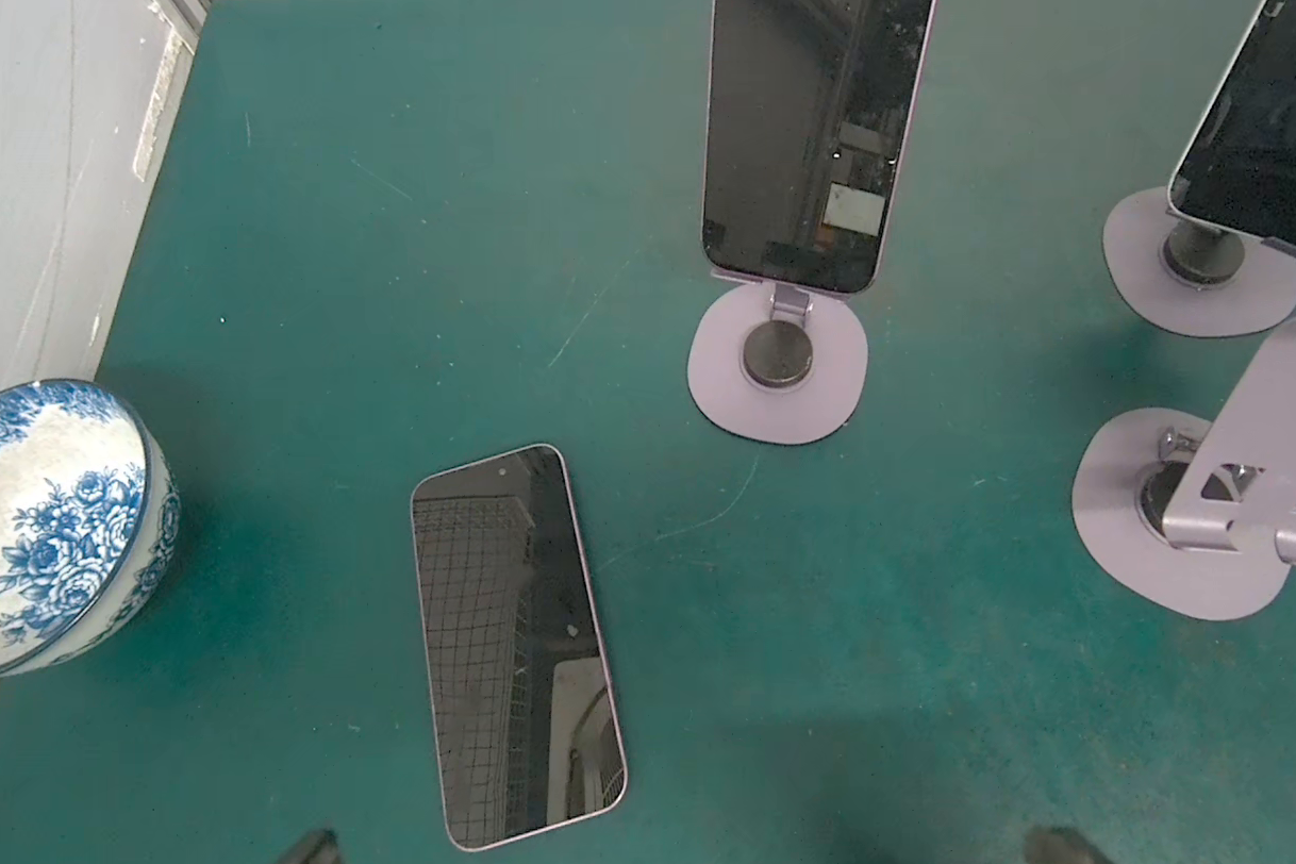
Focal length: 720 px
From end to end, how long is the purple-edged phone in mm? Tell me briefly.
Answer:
I make the purple-edged phone about 149 millimeters.
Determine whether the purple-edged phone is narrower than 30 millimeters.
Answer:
no
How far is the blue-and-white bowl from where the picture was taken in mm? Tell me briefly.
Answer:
It's 320 millimeters away.
